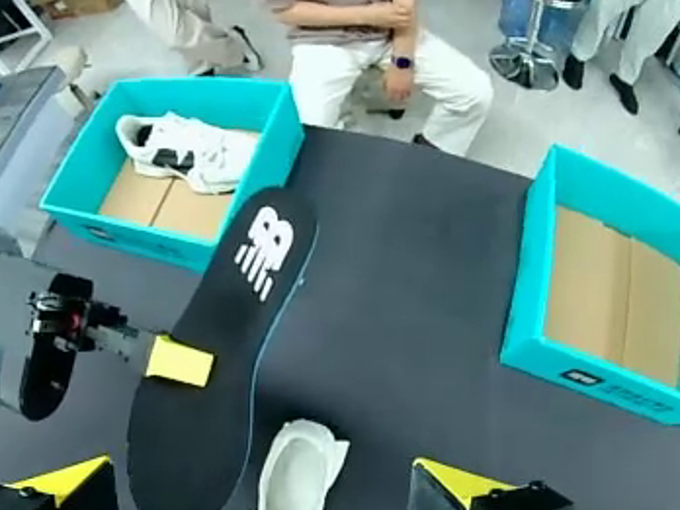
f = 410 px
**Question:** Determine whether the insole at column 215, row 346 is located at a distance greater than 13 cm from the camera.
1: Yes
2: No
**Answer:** 1: Yes

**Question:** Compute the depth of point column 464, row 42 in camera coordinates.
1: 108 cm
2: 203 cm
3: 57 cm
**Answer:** 2: 203 cm

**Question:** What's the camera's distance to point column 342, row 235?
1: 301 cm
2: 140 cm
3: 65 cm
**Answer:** 3: 65 cm

